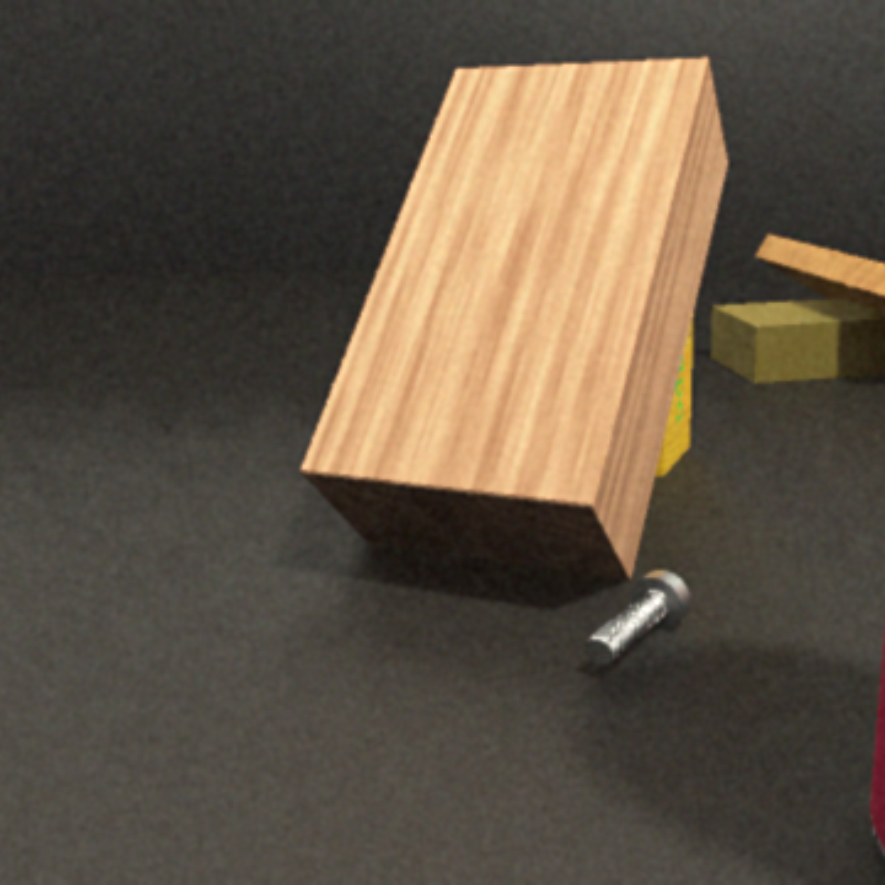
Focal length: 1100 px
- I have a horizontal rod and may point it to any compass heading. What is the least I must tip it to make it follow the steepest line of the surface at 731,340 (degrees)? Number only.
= 90
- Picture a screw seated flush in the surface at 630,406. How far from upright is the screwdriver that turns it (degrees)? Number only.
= 89
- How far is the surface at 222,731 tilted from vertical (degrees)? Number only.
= 90
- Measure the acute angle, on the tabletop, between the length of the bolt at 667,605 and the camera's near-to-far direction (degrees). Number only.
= 38
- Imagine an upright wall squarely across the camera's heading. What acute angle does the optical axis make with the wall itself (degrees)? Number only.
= 73
